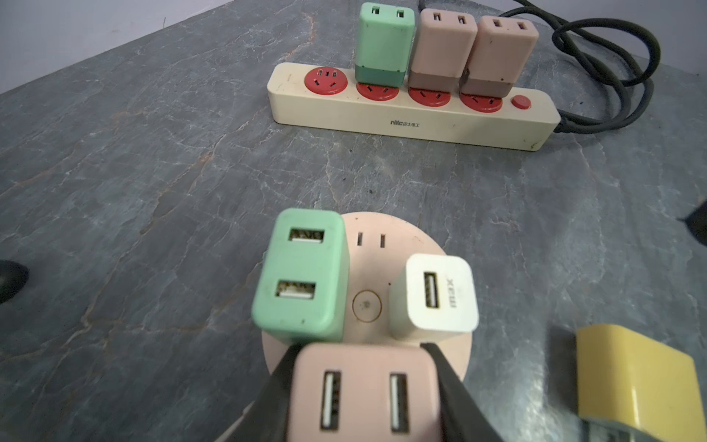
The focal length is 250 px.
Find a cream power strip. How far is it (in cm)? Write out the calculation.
Location: (519, 126)
Edge pixels: (268, 91), (558, 123)
Span in the image = √((558 − 268)² + (123 − 91)²) = 292 px
Actual span ≈ 24.0 cm
Depth = focal length × actual span ÷ span in the image = 250 × 24.0 ÷ 292 = 20.5 cm
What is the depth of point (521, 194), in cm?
19.9
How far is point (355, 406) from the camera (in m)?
0.059
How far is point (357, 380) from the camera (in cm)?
6.1
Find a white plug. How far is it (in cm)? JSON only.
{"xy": [433, 310], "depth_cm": 7.4}
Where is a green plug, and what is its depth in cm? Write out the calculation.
Location: (386, 23)
Edge pixels: (357, 41), (411, 48)
Span in the image = √((411 − 357)² + (48 − 41)²) = 54 px
Actual span ≈ 4.0 cm
Depth = focal length × actual span ÷ span in the image = 250 × 4.0 ÷ 54 = 18.5 cm
